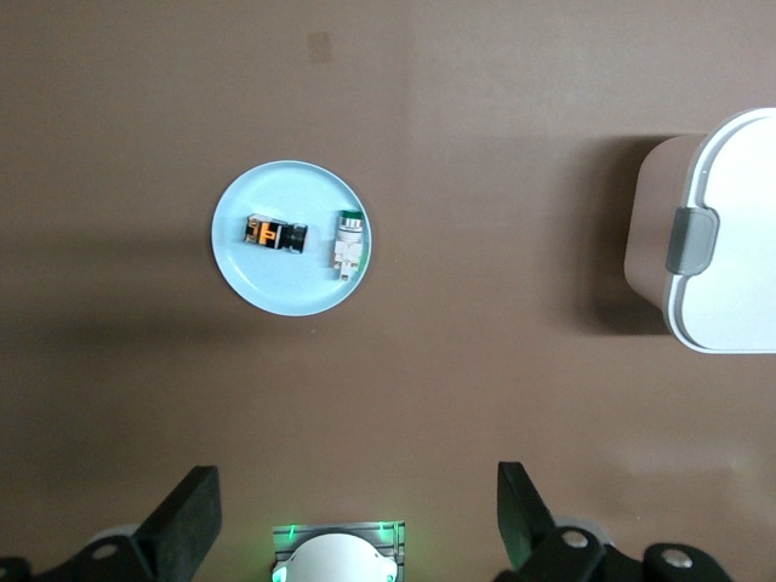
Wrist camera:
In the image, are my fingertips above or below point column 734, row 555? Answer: The fingertips appear above point column 734, row 555 in the image.
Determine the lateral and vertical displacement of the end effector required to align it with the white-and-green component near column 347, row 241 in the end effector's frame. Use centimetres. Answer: Go 4.2 centimetres to the left and 9.1 centimetres up.
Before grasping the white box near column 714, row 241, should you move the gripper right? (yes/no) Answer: Yes
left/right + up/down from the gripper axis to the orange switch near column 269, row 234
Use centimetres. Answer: In the gripper's frame, pointing the fingers straight at the orange switch near column 269, row 234 calls for a shift of 13.0 centimetres to the left and 9.9 centimetres up.
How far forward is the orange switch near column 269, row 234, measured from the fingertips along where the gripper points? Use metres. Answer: 0.382 metres forward.
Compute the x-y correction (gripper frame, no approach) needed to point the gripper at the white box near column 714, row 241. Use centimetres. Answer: In the gripper's frame, pointing the fingers straight at the white box near column 714, row 241 calls for a shift of 31.8 centimetres to the right and 8.9 centimetres up.
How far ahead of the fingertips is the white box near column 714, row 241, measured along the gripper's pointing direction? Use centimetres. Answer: Still 28.9 centimetres.
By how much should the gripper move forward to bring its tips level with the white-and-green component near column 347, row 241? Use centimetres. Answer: About 38.6 centimetres, forward only.
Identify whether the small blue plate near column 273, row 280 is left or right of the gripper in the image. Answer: Confirmed: left.
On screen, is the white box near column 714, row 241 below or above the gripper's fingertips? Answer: The white box near column 714, row 241 appears above the gripper's fingertips in the photo.
